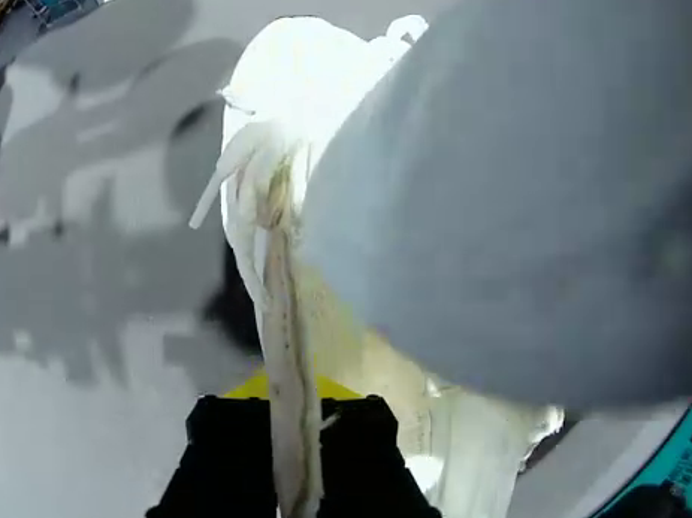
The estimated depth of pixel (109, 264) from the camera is 14.6 cm.
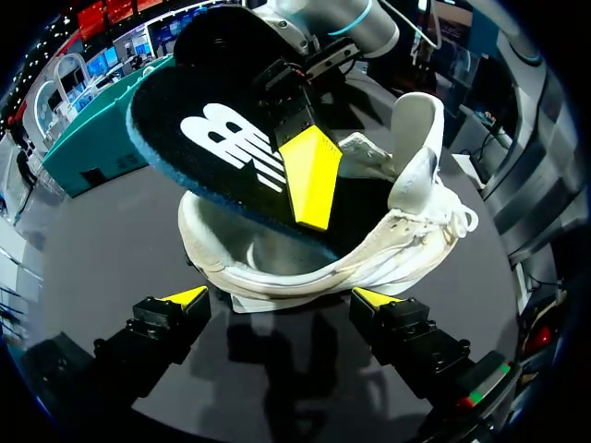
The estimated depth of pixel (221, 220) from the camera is 10.4 cm.
